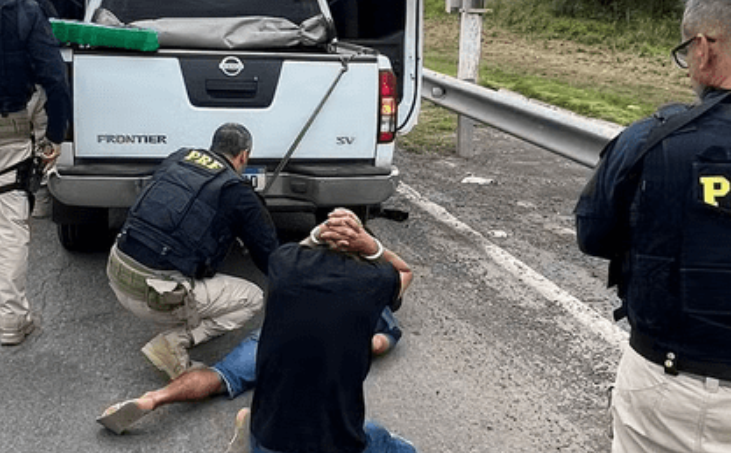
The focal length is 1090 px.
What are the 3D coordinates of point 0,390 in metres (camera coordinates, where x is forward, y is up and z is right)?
(4.64, -0.70, -1.55)

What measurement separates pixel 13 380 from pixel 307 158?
6.91 feet

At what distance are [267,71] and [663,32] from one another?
23389 mm

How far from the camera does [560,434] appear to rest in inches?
170

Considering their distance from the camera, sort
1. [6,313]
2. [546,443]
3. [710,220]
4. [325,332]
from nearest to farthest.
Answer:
[710,220] < [325,332] < [546,443] < [6,313]

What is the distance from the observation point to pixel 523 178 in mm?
9491

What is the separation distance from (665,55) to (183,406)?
67.1 ft

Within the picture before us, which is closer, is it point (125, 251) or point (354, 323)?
point (354, 323)

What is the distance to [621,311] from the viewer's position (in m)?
2.87

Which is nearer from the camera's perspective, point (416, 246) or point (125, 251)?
point (125, 251)

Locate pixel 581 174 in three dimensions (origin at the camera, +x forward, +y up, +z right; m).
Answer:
(9.69, 0.46, 1.93)

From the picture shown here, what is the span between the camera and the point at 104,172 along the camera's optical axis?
5700 mm

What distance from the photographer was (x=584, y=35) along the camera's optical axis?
28.9 meters

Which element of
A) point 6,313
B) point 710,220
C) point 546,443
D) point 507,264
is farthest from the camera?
point 507,264

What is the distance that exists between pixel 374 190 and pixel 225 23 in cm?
158

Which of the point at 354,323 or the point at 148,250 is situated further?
the point at 148,250

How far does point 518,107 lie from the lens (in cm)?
809

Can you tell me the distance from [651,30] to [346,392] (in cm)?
2647

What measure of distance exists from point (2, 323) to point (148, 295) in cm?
91

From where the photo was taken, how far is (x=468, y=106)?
935 cm

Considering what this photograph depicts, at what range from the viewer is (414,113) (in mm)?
8021

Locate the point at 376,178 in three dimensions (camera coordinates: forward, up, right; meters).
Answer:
(6.07, 0.27, 0.06)

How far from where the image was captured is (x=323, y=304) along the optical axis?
357 cm
